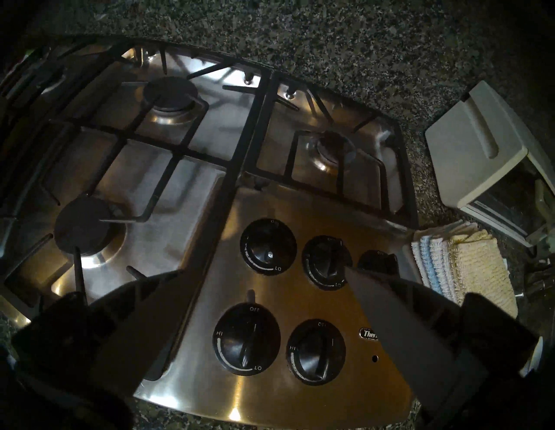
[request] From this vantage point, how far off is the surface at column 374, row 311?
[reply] Estimated at 8.5 centimeters.
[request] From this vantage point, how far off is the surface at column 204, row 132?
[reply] Estimated at 28.7 centimeters.
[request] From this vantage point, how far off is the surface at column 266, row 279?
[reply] Estimated at 23.3 centimeters.
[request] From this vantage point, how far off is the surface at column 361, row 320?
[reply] Estimated at 23.7 centimeters.
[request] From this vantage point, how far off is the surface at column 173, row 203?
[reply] Estimated at 26.4 centimeters.
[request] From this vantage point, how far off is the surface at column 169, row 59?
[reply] Estimated at 34.6 centimeters.
